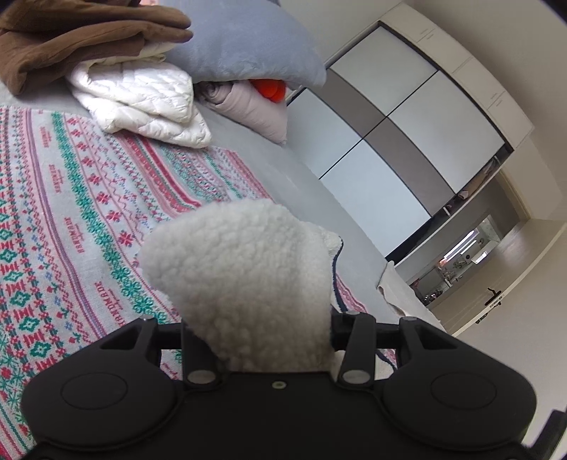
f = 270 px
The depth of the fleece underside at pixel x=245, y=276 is 8.5 centimetres.
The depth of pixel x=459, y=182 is 169.3 centimetres.
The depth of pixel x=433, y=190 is 178.5 centimetres.
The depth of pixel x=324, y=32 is 154.4 centimetres.
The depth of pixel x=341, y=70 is 192.0 centimetres.
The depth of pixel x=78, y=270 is 14.9 centimetres.
